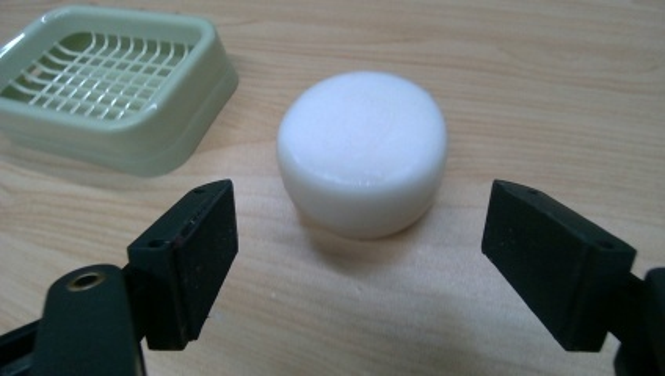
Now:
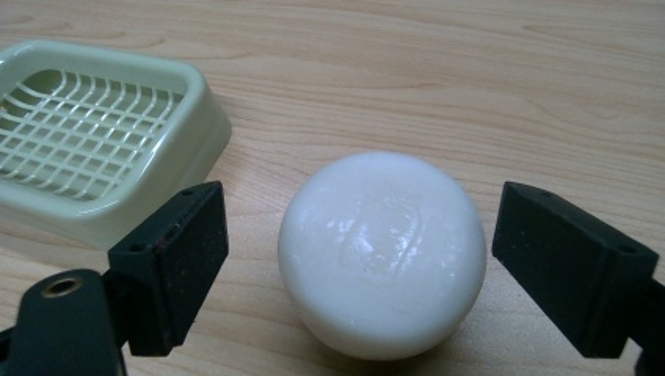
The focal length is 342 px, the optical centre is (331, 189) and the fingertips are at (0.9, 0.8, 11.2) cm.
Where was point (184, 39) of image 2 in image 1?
[197, 12]
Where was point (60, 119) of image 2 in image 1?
[91, 71]
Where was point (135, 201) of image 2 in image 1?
[155, 122]
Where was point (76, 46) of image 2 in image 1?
[105, 9]
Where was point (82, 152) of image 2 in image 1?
[111, 94]
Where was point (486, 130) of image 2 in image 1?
[461, 73]
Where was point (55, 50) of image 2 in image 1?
[87, 13]
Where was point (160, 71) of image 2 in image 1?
[177, 25]
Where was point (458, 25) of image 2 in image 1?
out of view
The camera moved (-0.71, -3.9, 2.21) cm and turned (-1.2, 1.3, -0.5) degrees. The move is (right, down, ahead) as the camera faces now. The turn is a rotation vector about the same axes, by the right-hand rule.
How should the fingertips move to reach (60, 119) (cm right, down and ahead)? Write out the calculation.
Match in image 1: (91, 71)
Lens distortion: small
With the camera's turn undone = (91, 71) rotated by (1.2, -1.3, 0.5) degrees = (78, 59)
Parallax in y = 59 - 119 = -60 px
Pixels from centre = 59 - 189 = -130 px
Depth = (focal length · move down - pixels from centre · move ahead) / parallax = (342 · (-3.9) - (-130) · 2.21) / (-60) = (-1333.8 - (-287.3)) / (-60) = -1046.5 / (-60) = 17.4 cm
Right of the camera ≈ -14.0 cm
Down from the camera ≈ -3.6 cm
Offset = (right, down, depth) - fingertips = (-14.0, -3.6, 17.4) - (0.9, 0.8, 11.2) = (-14.9, -4.4, 6.2) cm
Between the fingers? no
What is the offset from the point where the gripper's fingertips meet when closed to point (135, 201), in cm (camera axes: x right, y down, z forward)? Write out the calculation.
Match in image 1: (155, 122)
Lens distortion: small
With the camera's turn undone = (155, 122) rotated by (1.2, -1.3, 0.5) degrees = (145, 112)
Parallax in y = 112 - 201 = -89 px
Pixels from centre = 112 - 189 = -77 px
Depth = (focal length · move down - pixels from centre · move ahead) / parallax = (342 · (-3.9) - (-77) · 2.21) / (-89) = (-1333.8 - (-170.17)) / (-89) = -1163.63 / (-89) = 13.1 cm
Right of the camera = (x - centre x) · depth / focal length = (135 - 331) · 13.1 / 342 = -7.5 cm
Down from the camera = (y - centre y) · depth / focal length = (201 - 189) · 13.1 / 342 = 0.5 cm
Offset = (right, down, depth) - fingertips = (-7.5, 0.5, 13.1) - (0.9, 0.8, 11.2) = (-8.4, -0.3, 1.9) cm
Between the fingers? no
